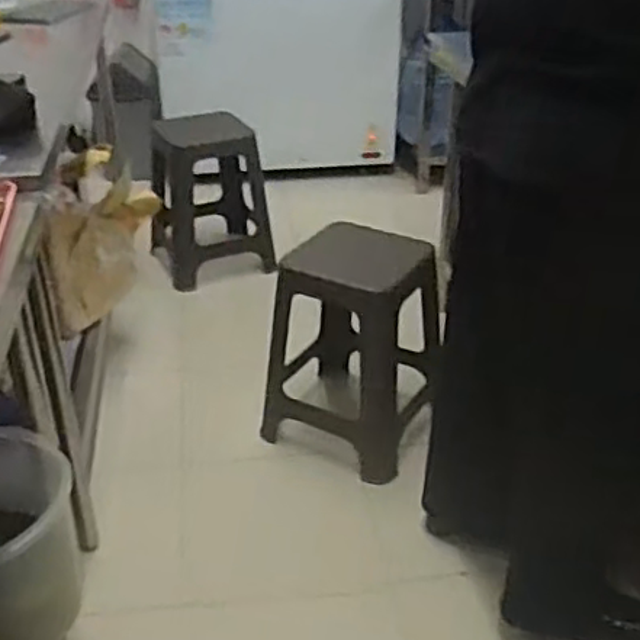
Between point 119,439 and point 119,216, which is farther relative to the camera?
point 119,216

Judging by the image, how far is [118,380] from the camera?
2026 mm

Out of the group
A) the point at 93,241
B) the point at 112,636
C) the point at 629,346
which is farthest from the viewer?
the point at 93,241

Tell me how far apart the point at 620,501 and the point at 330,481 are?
2.161ft

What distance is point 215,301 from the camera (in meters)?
2.710

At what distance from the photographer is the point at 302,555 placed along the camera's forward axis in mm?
1670

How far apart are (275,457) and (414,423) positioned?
33.2 centimetres

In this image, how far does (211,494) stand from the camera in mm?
1768

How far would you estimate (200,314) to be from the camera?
106.71 inches

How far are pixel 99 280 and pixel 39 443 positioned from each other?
764 millimetres

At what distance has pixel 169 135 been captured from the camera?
8.326 feet

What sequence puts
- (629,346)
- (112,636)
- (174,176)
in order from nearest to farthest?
1. (629,346)
2. (112,636)
3. (174,176)

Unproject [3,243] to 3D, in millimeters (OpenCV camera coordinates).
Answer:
(-396, -96, 1013)

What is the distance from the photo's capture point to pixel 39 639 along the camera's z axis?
3.894ft

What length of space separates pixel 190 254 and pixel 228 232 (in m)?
0.281

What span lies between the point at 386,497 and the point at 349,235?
578mm

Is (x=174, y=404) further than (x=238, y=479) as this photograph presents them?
Yes

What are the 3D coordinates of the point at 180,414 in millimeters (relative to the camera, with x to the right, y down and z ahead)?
(-347, 235, 2014)

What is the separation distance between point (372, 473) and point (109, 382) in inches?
28.09

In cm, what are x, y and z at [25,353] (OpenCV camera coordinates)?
(-46.9, 5.3, 128.7)

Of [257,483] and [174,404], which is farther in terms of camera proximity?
[174,404]

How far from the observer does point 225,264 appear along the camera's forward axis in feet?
8.683

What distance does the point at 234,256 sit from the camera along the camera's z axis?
8.652ft
